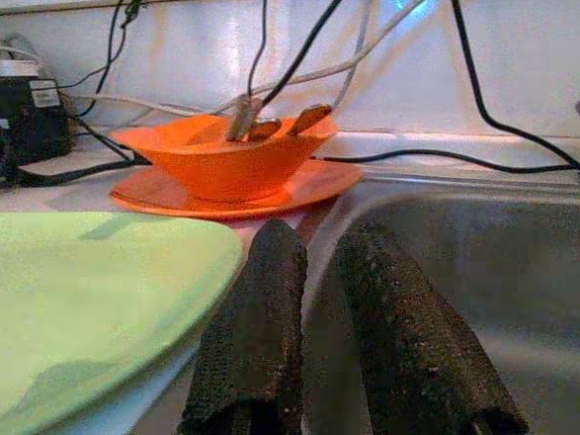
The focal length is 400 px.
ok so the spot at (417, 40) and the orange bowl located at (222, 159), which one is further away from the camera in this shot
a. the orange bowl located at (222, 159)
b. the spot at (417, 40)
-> b. the spot at (417, 40)
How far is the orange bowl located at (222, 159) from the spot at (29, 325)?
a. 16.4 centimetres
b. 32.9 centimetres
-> a. 16.4 centimetres
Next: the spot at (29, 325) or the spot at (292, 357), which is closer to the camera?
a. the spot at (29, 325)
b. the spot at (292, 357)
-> b. the spot at (292, 357)
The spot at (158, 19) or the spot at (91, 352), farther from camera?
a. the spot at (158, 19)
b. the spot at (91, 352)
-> a. the spot at (158, 19)
